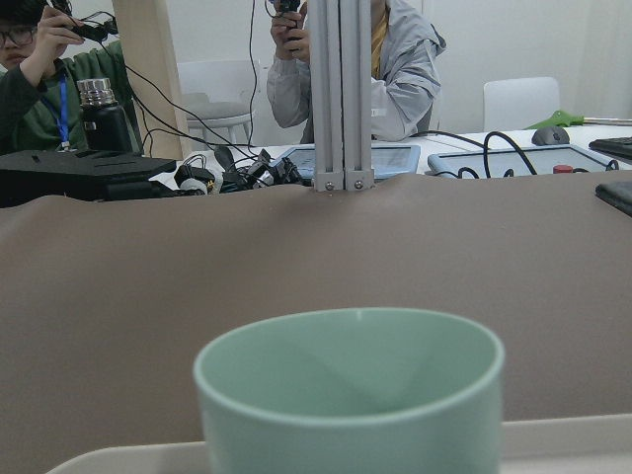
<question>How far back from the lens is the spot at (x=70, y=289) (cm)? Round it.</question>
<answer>approx. 36 centimeters</answer>
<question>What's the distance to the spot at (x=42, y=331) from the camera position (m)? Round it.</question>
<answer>approx. 0.31 meters</answer>
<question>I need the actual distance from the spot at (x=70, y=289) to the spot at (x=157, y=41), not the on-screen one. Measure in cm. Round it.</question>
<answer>approx. 86 centimeters</answer>
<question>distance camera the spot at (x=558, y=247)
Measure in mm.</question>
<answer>approx. 377 millimeters</answer>
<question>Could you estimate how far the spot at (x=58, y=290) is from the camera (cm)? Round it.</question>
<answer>approx. 36 centimeters</answer>
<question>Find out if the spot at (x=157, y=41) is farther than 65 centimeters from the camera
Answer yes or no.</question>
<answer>yes</answer>
